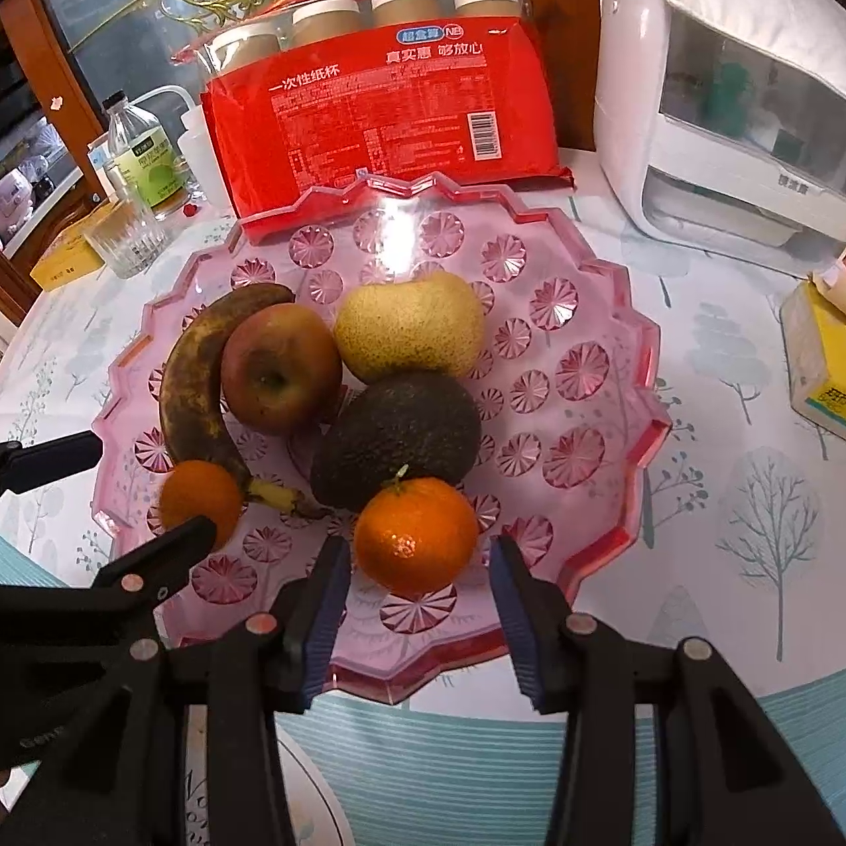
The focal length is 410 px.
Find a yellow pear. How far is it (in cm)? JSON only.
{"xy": [412, 329], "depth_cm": 17.0}
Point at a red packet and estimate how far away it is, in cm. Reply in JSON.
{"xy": [385, 111], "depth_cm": 22.9}
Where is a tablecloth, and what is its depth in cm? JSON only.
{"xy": [750, 548], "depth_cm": 16.3}
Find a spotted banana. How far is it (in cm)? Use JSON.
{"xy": [199, 376], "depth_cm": 18.4}
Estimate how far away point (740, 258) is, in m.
0.248
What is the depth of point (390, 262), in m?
0.239
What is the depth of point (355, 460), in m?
0.161
